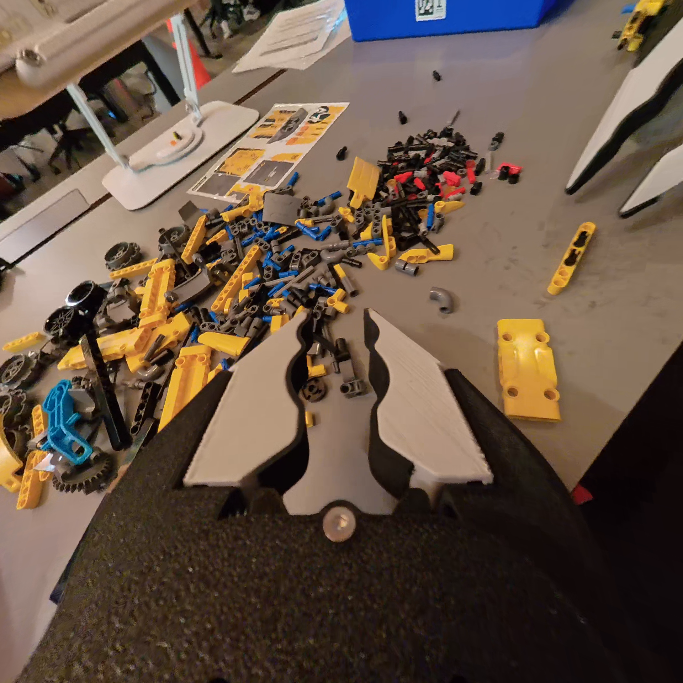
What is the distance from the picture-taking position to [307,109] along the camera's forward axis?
1.248 ft

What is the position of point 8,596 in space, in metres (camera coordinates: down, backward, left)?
(0.153, -0.172, 0.200)

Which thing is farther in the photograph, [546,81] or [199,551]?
[546,81]

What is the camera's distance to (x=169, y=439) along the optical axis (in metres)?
0.071

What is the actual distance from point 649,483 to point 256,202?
0.333 m

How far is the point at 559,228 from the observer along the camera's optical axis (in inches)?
7.64

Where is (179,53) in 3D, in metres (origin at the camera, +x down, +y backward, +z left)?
(-0.366, -0.364, 0.206)

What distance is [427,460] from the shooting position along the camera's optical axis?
67mm

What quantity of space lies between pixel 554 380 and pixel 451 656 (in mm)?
142

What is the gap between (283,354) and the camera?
0.102 meters

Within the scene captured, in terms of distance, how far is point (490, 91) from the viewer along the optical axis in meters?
0.290

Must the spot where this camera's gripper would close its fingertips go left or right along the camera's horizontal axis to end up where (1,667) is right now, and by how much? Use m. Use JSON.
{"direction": "left", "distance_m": 0.182}

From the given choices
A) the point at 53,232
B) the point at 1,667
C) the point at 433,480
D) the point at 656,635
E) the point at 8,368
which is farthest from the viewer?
the point at 53,232

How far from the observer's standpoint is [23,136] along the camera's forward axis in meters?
1.201

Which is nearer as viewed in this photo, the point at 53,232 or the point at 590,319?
the point at 590,319

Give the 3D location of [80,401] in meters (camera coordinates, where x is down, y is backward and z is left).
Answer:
(0.046, -0.218, 0.199)

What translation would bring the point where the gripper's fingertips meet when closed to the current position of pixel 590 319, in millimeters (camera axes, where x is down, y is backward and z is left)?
(2, -8, -140)

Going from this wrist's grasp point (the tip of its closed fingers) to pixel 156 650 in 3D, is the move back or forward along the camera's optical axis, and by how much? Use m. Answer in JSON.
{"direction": "back", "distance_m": 0.114}

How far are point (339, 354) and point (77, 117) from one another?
16.412 ft

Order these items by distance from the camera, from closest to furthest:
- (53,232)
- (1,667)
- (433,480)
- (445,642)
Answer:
(445,642) < (433,480) < (1,667) < (53,232)

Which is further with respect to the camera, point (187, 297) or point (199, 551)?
point (187, 297)

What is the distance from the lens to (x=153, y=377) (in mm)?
219

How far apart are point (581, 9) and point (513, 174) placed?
29.1 centimetres

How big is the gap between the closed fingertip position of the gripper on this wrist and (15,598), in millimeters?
256

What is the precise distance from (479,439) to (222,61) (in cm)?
430.1

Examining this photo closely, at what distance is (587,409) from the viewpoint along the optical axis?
14.1 cm

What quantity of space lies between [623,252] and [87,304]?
423 millimetres
